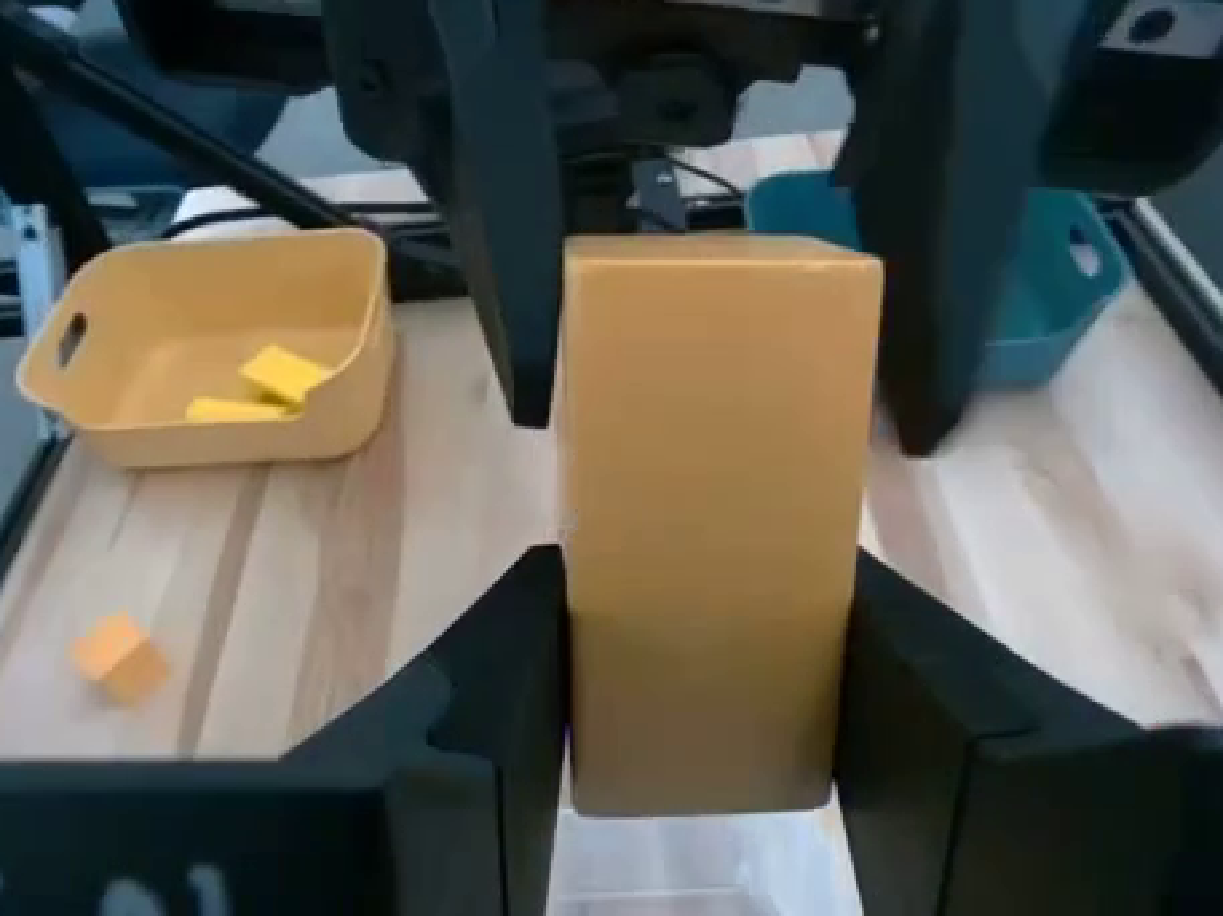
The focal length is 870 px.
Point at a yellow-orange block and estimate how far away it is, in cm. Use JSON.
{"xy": [124, 662], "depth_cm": 42.6}
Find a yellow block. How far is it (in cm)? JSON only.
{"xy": [285, 368], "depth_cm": 55.5}
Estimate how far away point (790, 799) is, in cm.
9.8
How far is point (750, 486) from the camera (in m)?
0.088
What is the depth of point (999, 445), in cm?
51.1
